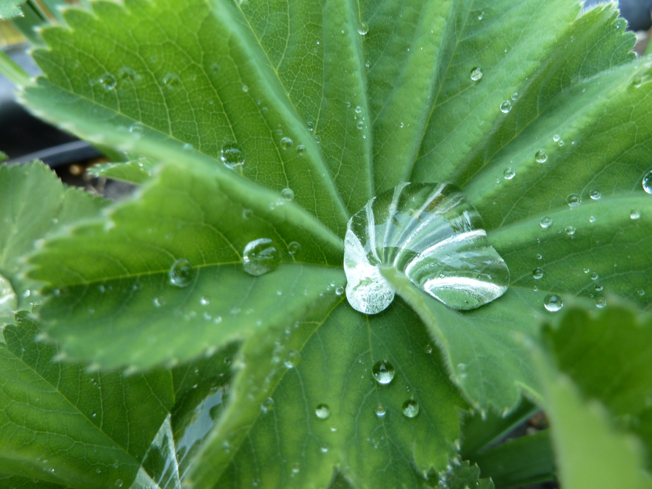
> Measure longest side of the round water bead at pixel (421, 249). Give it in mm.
16mm
